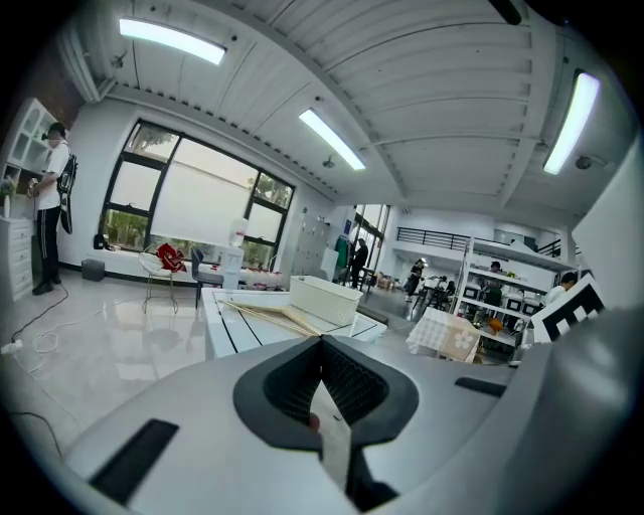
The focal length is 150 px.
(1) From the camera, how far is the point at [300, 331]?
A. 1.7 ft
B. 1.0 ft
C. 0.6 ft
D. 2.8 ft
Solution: A.
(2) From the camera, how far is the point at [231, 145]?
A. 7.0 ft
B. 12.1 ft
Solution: A.
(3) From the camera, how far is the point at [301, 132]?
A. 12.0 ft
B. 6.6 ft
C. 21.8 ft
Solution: B.
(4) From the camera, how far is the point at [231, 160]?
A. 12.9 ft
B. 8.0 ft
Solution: B.
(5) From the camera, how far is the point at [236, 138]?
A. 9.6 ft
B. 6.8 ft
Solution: B.
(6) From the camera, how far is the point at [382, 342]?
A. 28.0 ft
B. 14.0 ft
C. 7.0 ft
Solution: C.
